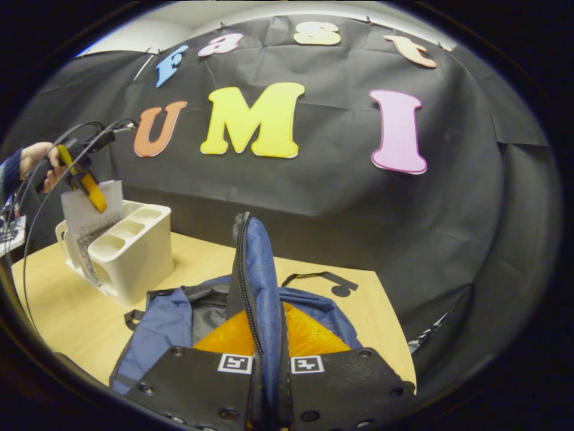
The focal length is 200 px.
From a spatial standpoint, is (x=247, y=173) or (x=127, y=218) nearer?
(x=127, y=218)

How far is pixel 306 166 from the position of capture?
0.537 m

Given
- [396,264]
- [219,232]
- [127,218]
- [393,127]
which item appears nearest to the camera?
[127,218]

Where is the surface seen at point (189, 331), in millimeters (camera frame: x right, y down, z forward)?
(-159, 216, 240)

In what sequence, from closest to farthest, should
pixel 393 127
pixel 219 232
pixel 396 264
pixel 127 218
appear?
1. pixel 127 218
2. pixel 393 127
3. pixel 396 264
4. pixel 219 232

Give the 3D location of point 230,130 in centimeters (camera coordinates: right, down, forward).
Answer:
(-17.3, -31.3, 56.2)

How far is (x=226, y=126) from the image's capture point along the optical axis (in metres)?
0.561

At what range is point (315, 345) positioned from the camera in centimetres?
8.0

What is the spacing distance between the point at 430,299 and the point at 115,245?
3.094 ft

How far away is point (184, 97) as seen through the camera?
581 mm

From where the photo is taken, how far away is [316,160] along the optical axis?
1.727 ft

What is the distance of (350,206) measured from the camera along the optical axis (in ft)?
1.741

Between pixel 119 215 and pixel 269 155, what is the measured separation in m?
0.461

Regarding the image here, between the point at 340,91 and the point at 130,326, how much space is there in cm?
83.4

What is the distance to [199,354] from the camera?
2.26 inches

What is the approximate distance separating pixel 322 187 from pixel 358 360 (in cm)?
51.2

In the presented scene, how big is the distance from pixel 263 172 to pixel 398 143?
0.401 meters

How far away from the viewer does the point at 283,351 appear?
74mm

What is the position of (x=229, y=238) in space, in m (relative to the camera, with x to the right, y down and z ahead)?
(-0.195, 0.086, 0.645)

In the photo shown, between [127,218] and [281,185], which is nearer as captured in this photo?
[127,218]

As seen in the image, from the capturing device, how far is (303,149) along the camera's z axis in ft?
1.736

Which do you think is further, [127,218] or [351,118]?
[351,118]

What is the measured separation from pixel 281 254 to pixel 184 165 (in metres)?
0.500
